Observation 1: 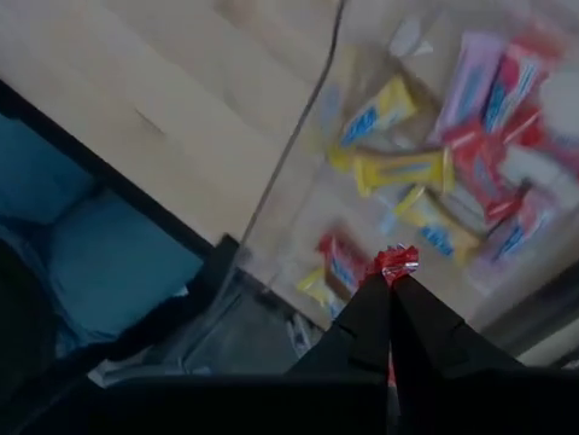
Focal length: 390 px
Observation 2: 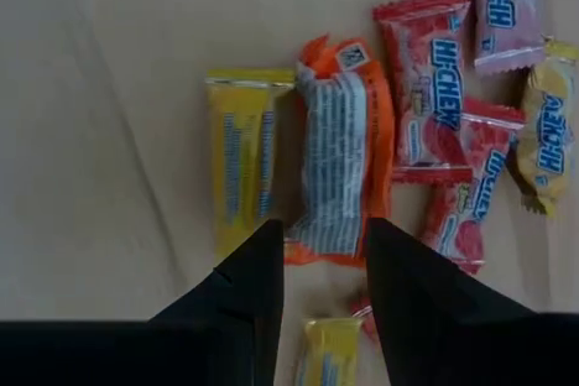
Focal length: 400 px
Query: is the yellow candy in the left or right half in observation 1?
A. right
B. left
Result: A
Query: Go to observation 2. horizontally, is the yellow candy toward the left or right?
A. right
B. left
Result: A
